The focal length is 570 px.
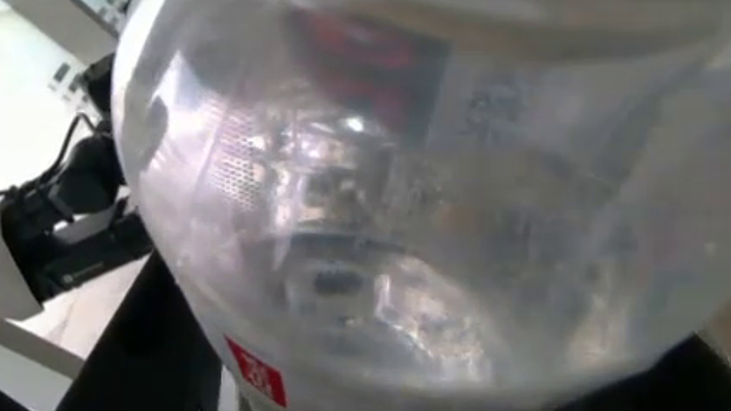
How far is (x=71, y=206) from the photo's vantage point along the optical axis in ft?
2.027

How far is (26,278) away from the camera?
2.022ft

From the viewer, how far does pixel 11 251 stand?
610 mm

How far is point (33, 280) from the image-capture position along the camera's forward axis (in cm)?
62.1

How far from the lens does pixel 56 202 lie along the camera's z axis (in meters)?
0.615

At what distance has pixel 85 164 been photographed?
1.943ft

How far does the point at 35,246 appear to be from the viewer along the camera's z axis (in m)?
0.631
